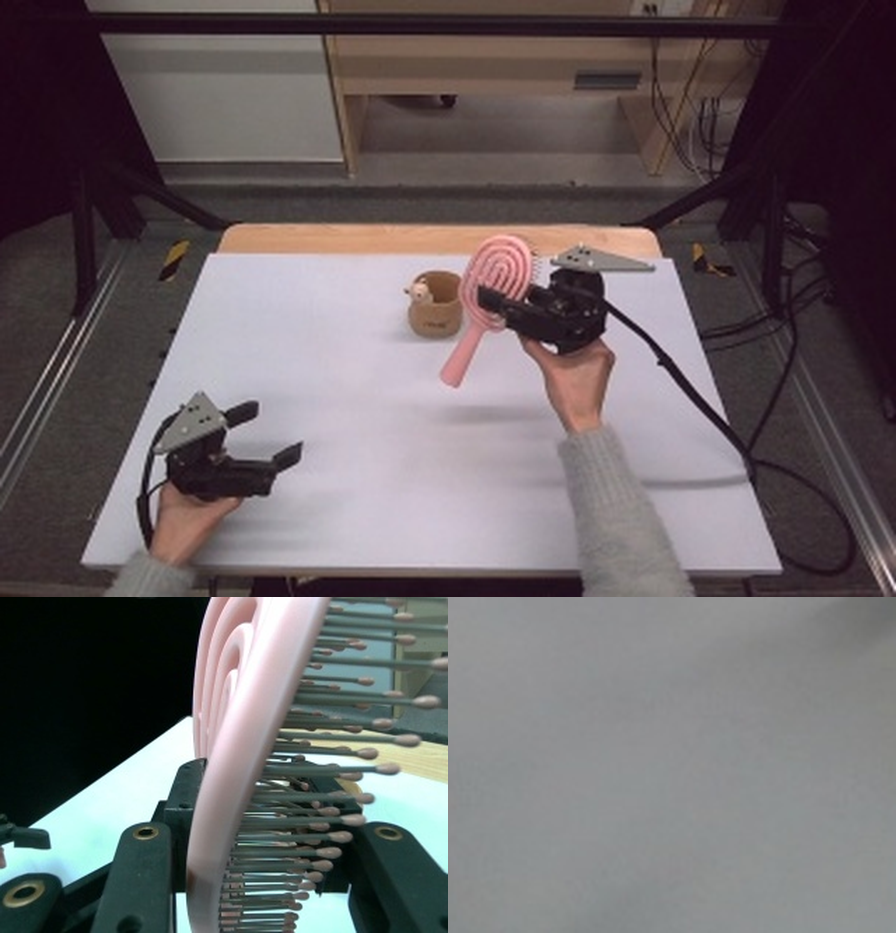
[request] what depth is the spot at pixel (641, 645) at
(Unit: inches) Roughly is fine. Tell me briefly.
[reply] It's roughly 10 in from the lens.
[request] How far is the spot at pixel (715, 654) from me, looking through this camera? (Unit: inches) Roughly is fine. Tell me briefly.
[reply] Roughly 10 in from the viewpoint.
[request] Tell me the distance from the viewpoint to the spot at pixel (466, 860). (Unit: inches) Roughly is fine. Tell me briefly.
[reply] Looks like 7 in.
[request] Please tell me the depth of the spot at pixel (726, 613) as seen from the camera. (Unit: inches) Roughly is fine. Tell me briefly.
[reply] 11 in.
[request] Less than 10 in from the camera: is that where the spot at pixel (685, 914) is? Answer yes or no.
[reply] Yes
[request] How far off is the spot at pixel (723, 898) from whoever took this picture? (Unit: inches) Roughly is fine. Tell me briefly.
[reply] 7 in or so.
